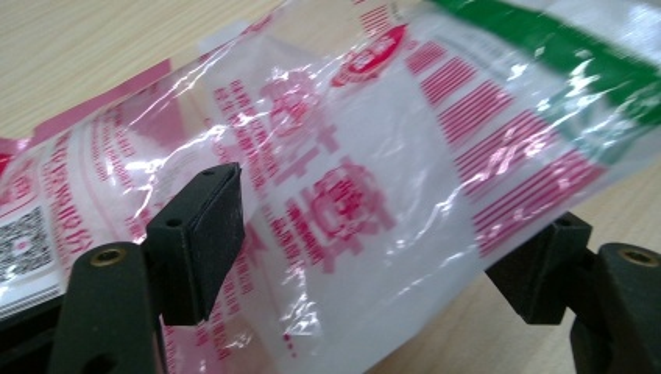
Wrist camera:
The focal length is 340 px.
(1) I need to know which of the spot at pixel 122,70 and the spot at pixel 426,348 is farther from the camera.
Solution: My answer is the spot at pixel 122,70.
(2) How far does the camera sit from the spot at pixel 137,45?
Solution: Roughly 215 millimeters from the viewpoint.
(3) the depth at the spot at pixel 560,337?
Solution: Looks like 111 millimeters.
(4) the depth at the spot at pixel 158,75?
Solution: About 195 millimeters.
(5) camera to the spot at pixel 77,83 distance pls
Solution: Depth: 201 millimeters.
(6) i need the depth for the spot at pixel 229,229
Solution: 86 millimeters or so.
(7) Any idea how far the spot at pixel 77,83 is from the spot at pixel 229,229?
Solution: Roughly 185 millimeters.
